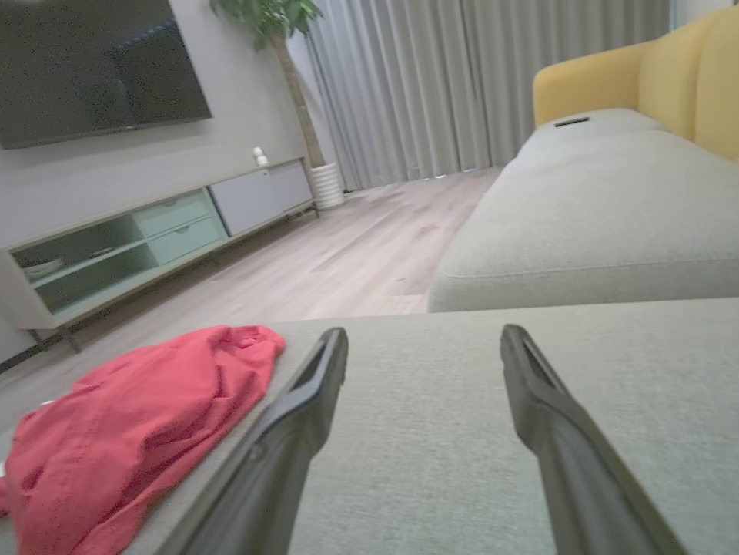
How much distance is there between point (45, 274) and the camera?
70.49 inches

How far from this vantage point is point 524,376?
8.0 cm

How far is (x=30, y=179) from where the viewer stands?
194.9 centimetres

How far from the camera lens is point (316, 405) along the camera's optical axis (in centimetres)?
8.1

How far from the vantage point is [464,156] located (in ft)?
11.799

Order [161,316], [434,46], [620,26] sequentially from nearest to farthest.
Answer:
[161,316] < [620,26] < [434,46]

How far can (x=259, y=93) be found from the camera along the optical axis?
327.1cm

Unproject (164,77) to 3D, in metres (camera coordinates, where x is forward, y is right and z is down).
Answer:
(2.488, -1.210, -1.185)

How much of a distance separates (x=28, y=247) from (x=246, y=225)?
3.560 ft

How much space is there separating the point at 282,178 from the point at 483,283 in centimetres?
261.6

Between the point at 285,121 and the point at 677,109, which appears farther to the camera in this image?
the point at 285,121

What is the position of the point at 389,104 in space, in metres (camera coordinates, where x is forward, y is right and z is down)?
(3.730, 0.198, -1.630)

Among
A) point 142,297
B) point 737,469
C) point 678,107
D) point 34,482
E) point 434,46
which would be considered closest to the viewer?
point 737,469

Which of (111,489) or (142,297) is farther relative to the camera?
(142,297)

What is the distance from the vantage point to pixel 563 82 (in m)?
2.319

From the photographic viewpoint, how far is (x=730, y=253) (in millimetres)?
392

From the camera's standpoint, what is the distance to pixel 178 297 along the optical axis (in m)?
2.157

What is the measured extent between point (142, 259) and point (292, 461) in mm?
2364

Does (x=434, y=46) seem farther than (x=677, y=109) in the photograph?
Yes

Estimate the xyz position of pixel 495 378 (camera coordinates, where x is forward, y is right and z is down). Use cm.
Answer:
(24.9, 8.7, 6.9)

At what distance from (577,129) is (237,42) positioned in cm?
271.1

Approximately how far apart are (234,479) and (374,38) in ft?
13.477

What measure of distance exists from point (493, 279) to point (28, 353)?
7.404 ft
